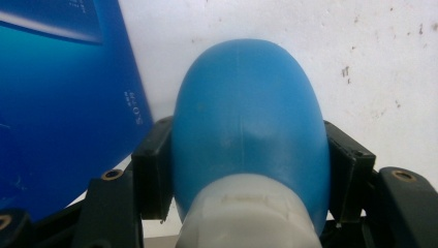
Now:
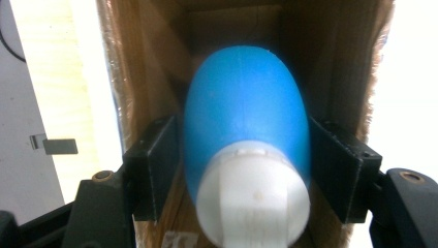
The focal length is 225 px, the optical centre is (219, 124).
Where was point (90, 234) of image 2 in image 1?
on the gripper
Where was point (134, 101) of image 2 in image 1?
moved
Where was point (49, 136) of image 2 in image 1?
out of view
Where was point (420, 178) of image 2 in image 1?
on the gripper
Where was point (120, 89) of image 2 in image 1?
moved
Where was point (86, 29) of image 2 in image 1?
out of view
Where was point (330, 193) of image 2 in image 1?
on the gripper
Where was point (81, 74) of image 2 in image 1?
out of view
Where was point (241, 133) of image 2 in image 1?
moved
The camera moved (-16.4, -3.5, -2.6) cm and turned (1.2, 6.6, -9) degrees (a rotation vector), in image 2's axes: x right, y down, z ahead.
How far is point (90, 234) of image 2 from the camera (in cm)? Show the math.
Same point in image 1: it moves with the camera, so can't triangulate
Estimated depth ≈ 5.1 cm
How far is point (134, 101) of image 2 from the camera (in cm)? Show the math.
Same point in image 1: it moved, so can't triangulate
Estimated depth ≈ 9.7 cm
